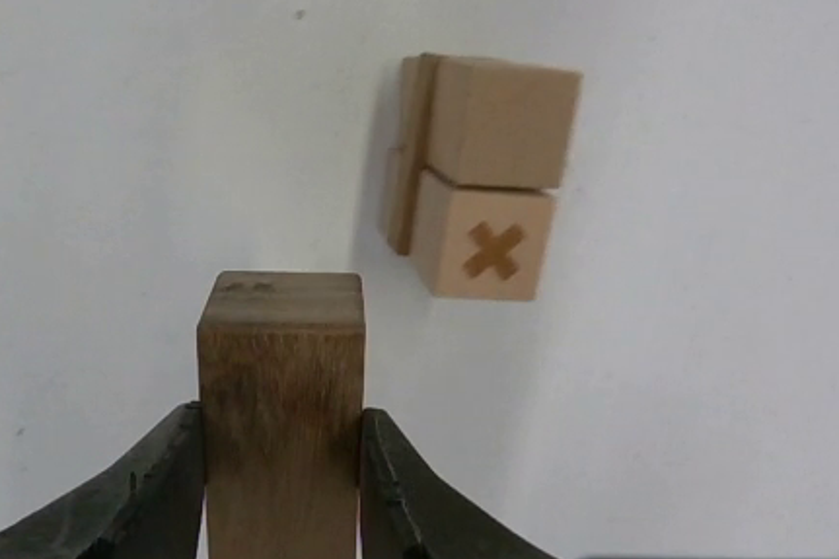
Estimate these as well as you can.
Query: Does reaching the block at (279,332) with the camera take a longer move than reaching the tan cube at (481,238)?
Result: no
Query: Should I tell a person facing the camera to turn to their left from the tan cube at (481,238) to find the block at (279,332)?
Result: no
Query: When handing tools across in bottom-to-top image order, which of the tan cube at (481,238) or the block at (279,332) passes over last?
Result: the tan cube
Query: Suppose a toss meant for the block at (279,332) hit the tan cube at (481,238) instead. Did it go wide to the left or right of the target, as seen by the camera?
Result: right
